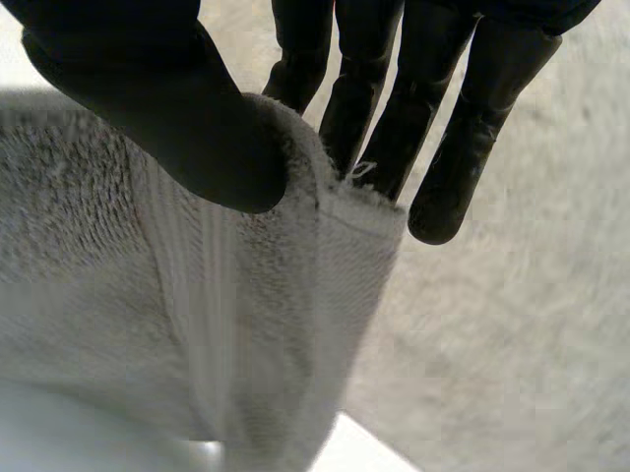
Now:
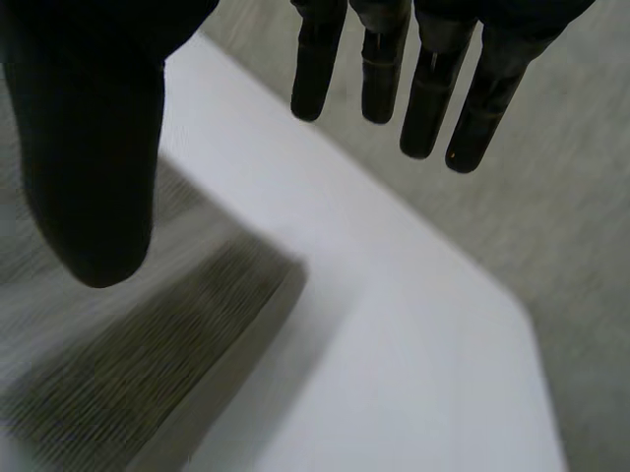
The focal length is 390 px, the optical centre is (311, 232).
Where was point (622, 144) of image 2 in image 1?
[573, 382]
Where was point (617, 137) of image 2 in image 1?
[566, 375]
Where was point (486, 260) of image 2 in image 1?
out of view
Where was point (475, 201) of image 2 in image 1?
[457, 440]
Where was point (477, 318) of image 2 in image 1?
out of view
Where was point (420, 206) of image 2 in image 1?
[405, 447]
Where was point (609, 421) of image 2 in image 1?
out of view
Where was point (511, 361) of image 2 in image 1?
out of view
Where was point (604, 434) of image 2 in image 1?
out of view
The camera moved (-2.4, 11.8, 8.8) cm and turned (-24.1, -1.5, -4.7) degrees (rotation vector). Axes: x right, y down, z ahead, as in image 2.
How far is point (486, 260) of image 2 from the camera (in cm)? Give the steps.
In image 1: out of view, so can't triangulate
Estimated depth ≈ 61.1 cm
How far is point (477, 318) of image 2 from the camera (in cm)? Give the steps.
In image 1: out of view, so can't triangulate
Estimated depth ≈ 47.9 cm
